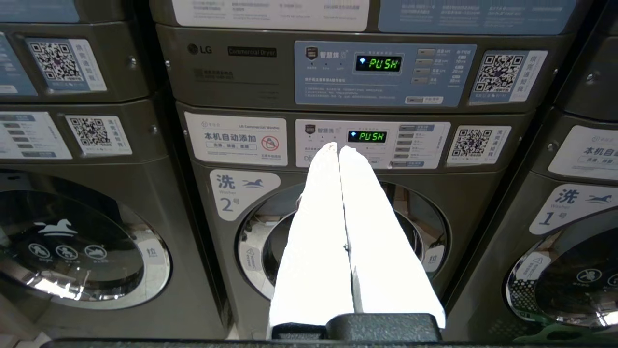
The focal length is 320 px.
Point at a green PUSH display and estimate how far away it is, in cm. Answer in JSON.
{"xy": [373, 137], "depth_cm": 57.7}
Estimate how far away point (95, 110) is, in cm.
57.0
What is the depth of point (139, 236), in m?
0.784
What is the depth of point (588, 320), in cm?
86.8
